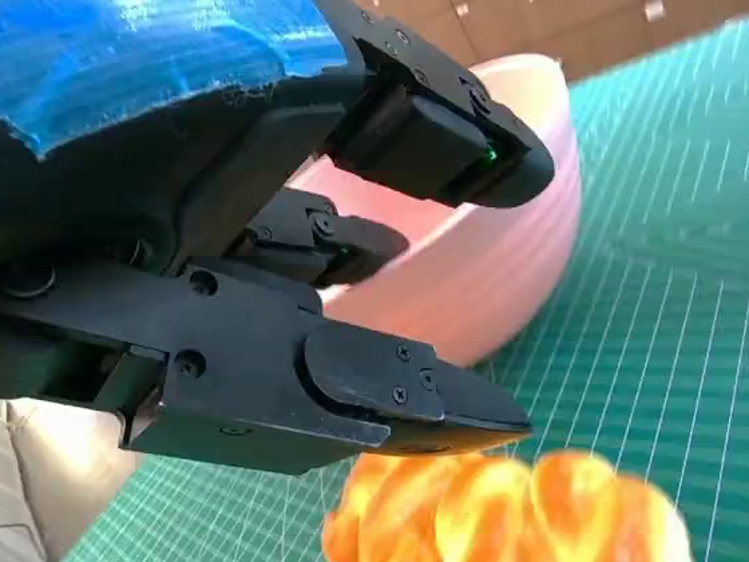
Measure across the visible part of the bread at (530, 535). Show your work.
Real size ~ 10.6 cm
Opposite edges: (323, 535), (688, 535)
Size in pixels = 688 - 323 = 365 px
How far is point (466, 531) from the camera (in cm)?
14.4
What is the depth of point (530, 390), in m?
0.227
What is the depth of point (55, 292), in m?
0.062
